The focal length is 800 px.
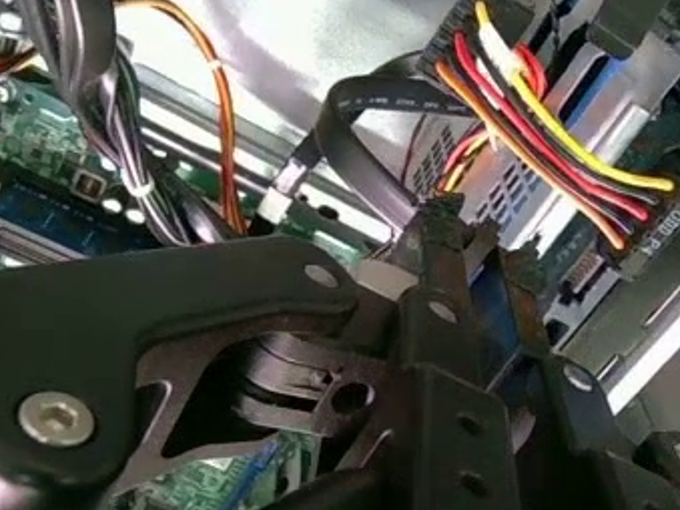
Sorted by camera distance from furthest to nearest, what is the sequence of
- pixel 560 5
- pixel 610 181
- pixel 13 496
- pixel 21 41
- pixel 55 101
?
pixel 55 101
pixel 21 41
pixel 560 5
pixel 610 181
pixel 13 496

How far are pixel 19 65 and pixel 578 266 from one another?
192 mm

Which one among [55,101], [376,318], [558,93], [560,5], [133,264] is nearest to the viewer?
[133,264]

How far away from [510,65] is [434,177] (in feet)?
0.382

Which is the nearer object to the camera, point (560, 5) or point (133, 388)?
point (133, 388)

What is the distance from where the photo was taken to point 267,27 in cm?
30.0

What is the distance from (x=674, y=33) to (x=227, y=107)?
0.533 ft

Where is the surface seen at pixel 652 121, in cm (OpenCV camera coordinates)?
(6.6, -2.8, 16.6)

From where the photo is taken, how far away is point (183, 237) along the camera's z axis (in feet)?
0.851

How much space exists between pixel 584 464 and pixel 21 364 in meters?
0.067

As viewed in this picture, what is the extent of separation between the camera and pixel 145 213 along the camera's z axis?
248 millimetres

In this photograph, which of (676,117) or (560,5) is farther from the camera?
(560,5)

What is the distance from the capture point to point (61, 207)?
0.307m

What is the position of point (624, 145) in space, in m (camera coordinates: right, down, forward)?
(0.059, -0.022, 0.162)

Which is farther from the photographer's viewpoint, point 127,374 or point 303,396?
point 303,396

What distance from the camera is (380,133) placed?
1.032 ft

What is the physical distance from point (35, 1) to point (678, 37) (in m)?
0.143

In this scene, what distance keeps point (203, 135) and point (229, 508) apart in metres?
0.178

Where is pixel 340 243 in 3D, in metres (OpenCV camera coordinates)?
(0.001, -0.004, 0.326)

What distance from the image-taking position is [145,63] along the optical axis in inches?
12.08

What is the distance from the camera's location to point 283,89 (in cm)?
31.1

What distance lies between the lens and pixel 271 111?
31.6 cm

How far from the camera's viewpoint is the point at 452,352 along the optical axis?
109 millimetres
